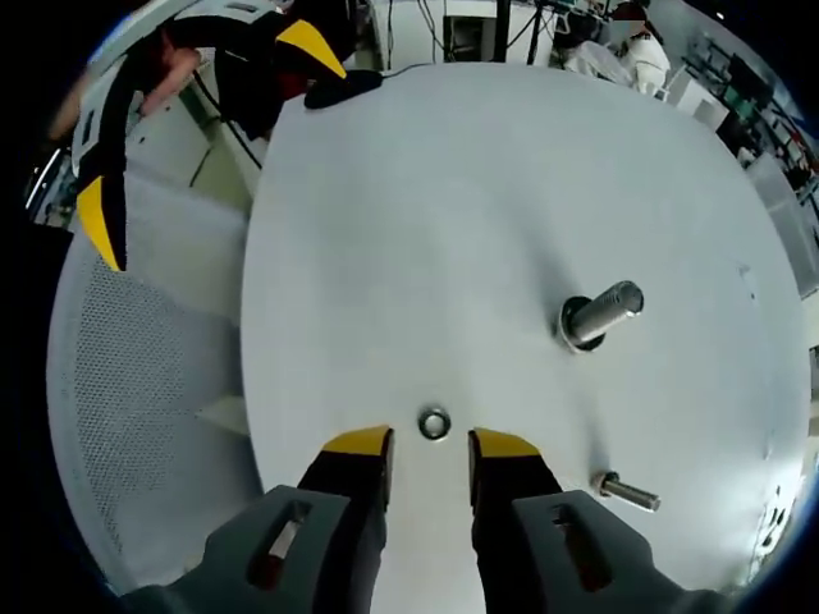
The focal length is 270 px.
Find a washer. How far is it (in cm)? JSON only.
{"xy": [434, 424], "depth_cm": 14.8}
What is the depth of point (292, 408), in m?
0.16
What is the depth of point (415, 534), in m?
0.13
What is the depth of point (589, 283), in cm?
16.6
